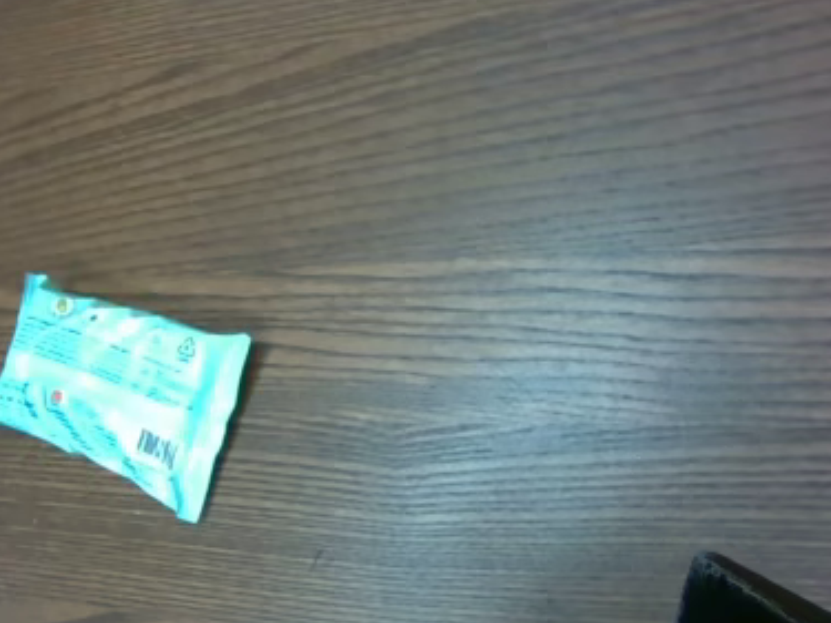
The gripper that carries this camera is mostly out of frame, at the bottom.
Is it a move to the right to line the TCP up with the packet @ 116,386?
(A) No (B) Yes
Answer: A
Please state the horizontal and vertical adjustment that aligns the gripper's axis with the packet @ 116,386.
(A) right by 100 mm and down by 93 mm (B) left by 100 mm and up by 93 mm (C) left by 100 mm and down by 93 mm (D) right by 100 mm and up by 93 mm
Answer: C
